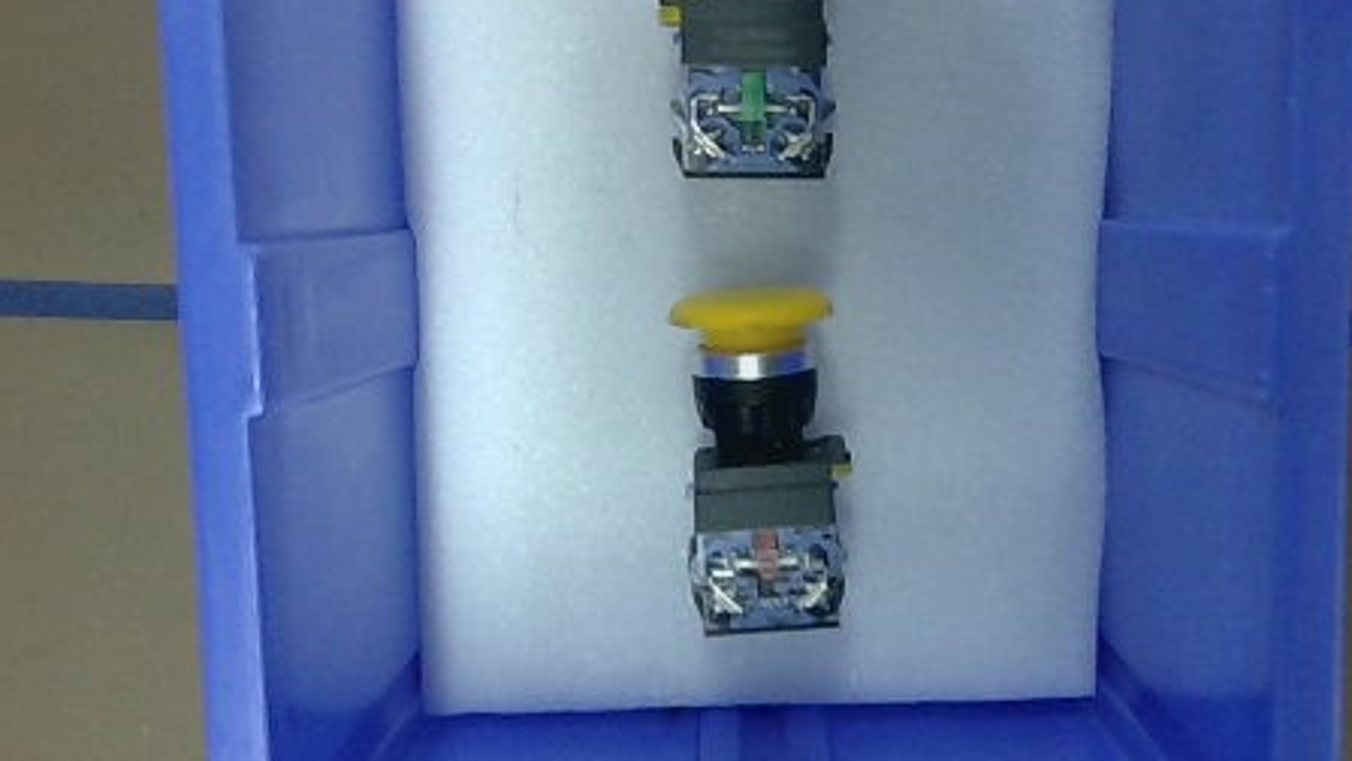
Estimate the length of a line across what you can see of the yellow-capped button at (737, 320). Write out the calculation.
Real size ≈ 3.3 cm
Edges: (671, 320), (813, 320)
Size in pixels = 813 − 671 = 142 px
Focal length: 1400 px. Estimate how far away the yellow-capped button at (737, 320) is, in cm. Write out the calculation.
Distance = focal length × real size ÷ size in pixels = 1400 × 3.3 ÷ 142 = 32.5 cm
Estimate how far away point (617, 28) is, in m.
0.34
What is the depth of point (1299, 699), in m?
0.24
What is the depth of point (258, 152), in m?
0.25
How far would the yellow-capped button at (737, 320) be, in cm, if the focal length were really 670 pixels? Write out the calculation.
Distance = focal length × real size ÷ size in pixels = 670 × 3.3 ÷ 142 = 15.6 cm
